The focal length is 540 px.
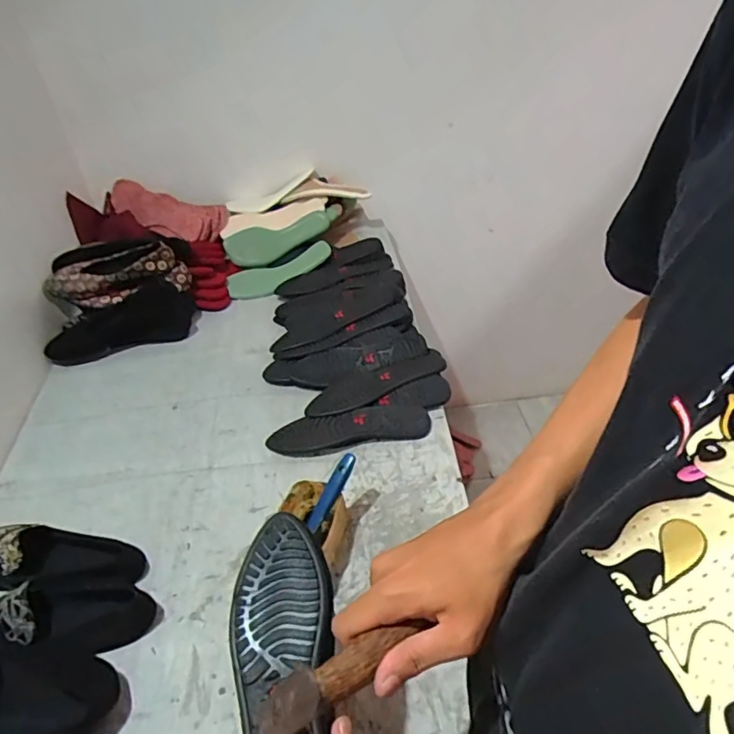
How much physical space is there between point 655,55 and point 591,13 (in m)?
0.210

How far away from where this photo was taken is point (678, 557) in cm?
22.2

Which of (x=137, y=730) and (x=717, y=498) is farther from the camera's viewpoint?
(x=137, y=730)

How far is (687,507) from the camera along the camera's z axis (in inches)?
8.29

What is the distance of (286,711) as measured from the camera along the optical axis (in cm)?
28.0

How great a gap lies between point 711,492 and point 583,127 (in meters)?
1.248

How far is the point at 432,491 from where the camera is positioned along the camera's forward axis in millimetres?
736

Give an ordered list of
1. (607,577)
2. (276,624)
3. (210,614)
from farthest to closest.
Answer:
(210,614) → (276,624) → (607,577)

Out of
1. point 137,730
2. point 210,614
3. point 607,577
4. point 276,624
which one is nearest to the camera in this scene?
point 607,577

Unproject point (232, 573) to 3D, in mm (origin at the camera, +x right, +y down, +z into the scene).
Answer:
(-169, 259, 673)

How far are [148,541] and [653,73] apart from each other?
4.462 feet

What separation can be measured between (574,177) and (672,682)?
129.6 cm

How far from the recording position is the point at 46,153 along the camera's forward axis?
1039 mm

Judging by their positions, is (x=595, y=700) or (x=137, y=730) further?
(x=137, y=730)

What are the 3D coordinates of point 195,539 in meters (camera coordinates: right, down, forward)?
(-0.227, 0.229, 0.709)

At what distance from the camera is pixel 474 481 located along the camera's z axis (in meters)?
1.579

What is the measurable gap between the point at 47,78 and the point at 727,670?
1024 mm

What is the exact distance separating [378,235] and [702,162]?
39.12 inches

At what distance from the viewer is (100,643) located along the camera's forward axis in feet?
1.961

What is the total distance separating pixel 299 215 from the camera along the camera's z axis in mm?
1178

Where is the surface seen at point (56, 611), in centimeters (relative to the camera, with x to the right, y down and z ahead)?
(-36.1, 28.5, 62.5)

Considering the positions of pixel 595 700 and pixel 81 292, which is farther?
pixel 81 292

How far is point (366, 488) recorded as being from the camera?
29.50 inches
